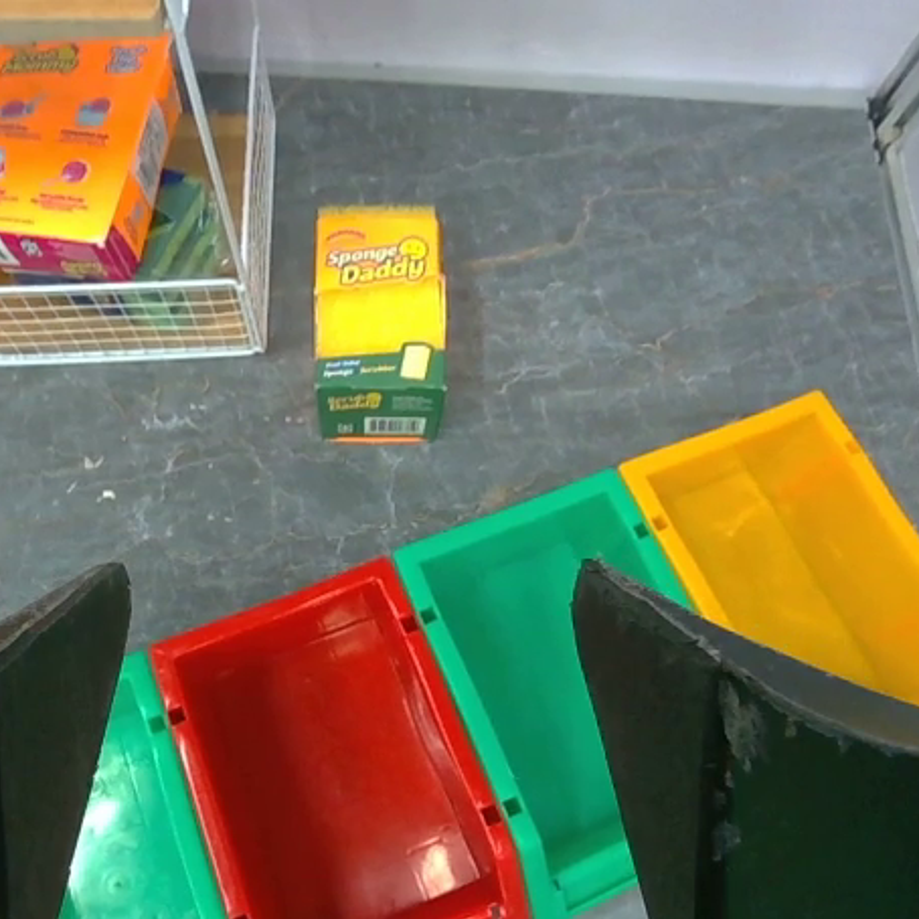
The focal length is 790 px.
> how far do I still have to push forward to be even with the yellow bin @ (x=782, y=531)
18.4 cm.
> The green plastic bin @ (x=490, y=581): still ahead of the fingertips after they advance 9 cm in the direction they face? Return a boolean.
True
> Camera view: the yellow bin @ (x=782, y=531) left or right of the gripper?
Right.
